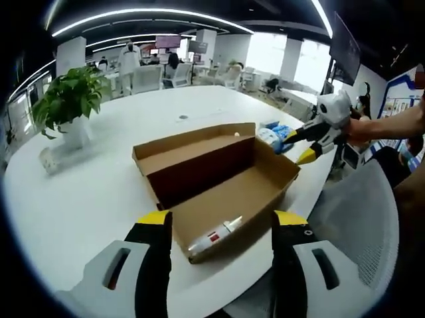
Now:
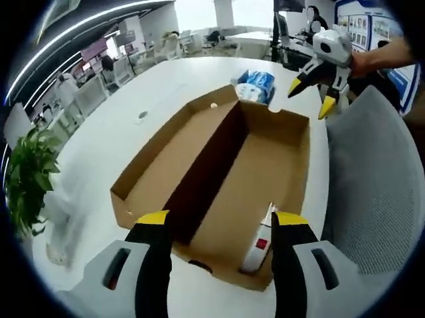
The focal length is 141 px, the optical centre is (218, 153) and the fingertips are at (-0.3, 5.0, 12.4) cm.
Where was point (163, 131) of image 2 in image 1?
[191, 133]
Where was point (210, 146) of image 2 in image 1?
[218, 154]
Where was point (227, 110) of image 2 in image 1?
[241, 138]
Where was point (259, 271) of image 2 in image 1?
[198, 254]
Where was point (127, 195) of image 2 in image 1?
[141, 159]
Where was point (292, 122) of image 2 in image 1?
[286, 168]
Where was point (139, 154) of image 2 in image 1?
[166, 138]
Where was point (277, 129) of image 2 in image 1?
[274, 170]
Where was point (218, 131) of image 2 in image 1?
[226, 148]
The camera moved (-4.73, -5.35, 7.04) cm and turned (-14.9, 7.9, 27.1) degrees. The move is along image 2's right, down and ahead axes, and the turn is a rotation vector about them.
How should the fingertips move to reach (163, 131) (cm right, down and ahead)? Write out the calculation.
Same point in image 1: (191, 133)
Lens distortion: too large to triangulate
Depth by eye ≈ 31.4 cm
Right of the camera ≈ -13.1 cm
Down from the camera ≈ -5.3 cm
From the fingertips = (right, down, depth) - fingertips = (-13.1, -5.3, 31.4) - (-0.3, 5.0, 12.4) = (-12.8, -10.3, 19.0) cm
Is that point where the fingertips would close? no
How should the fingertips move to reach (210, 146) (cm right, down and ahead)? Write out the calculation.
Same point in image 1: (218, 154)
Lens distortion: small
Without the rotation = (218, 154) rotated by (14.9, -7.9, -27.1) degrees = (190, 122)
Parallax in y = 122 - 146 = -24 px
Pixels from centre = 122 - 153 = -31 px
Depth = (focal length × move down - pixels from centre × move ahead) / parallax = (141 × (-5.35) - (-31) × 7.04) / (-24) = (-754.35 - (-218.24)) / (-24) = -536.11 / (-24) = 22.3 cm
Right of the camera = (x - centre x) × depth / focal length = (210 - 218) × 22.3 / 141 = -1.3 cm
Down from the camera = (y - centre y) × depth / focal length = (146 - 153) × 22.3 / 141 = -1.1 cm
From the fingertips = (right, down, depth) - fingertips = (-1.3, -1.1, 22.3) - (-0.3, 5.0, 12.4) = (-1.0, -6.1, 9.9) cm
Is that point where the fingertips would close? no
